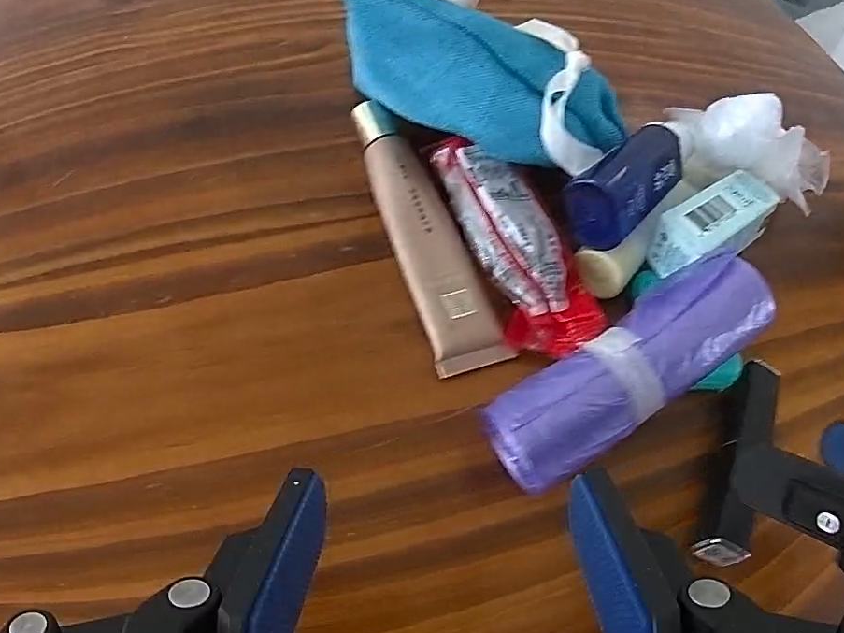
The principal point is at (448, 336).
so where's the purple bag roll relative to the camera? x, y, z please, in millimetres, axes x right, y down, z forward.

(35, 24, 163)

